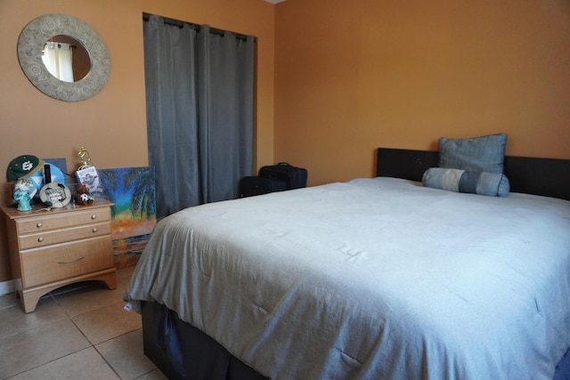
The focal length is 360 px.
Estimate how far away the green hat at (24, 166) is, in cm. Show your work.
Endpoints: (6, 173), (43, 161)
Real size ≈ 26.4 cm
Size in pixels = √((43 - 6)² + (173 - 161)²) = 39 px
Distance = focal length · real size / size in pixels = 360 · 26.4 / 39 = 243.7 cm
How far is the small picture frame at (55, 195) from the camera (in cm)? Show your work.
Endpoints: (38, 195), (71, 195)
Real size ≈ 21.6 cm
Size in pixels = 71 - 38 = 33 px
Distance = focal length · real size / size in pixels = 360 · 21.6 / 33 = 235.6 cm
